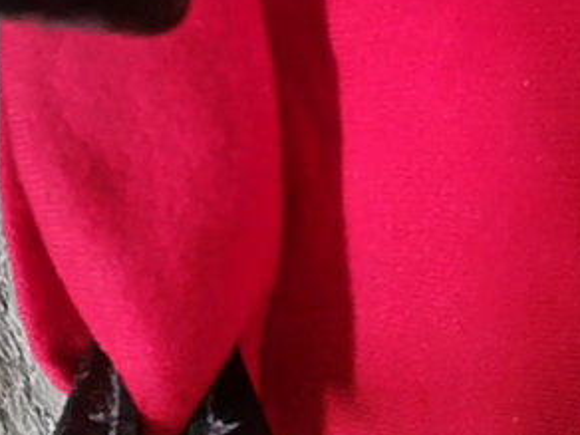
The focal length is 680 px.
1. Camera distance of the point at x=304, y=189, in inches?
3 in.
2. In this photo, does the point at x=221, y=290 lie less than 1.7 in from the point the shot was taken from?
No.
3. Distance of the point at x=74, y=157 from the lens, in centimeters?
7 cm.
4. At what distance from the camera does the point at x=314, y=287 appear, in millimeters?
80 mm.
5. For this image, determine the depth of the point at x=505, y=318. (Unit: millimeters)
68 mm.
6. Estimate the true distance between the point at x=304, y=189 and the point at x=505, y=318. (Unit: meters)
0.03 m.
